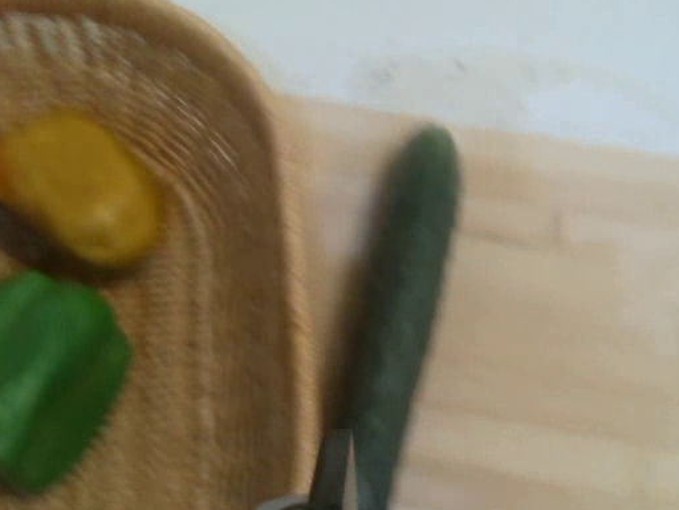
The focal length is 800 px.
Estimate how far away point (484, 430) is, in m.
0.36
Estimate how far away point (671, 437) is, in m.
0.37
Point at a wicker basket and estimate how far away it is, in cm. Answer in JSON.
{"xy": [210, 437], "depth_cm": 34.9}
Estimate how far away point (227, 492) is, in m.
0.34
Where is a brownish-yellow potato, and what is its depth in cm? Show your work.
Pixel: (62, 171)
Edges: (11, 132), (157, 242)
Size in the image = √((157 − 11)² + (242 − 132)²) = 183 px
Actual size ≈ 7.8 cm
Depth = focal length × actual size / size in the image = 800 × 7.8 / 183 = 34.1 cm
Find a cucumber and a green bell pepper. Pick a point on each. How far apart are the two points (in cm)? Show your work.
Cucumber: at (403, 279), depth ≈ 35.7 cm
Green bell pepper: at (41, 345), depth ≈ 30.1 cm
Offset across the image ≈ 13.9 cm
Depth offset = 35.7 − 30.1 = 5.6 cm
Distance = √(offset across the image² + depth offset²) = √(13.9² + 5.6²) = 15.0 cm
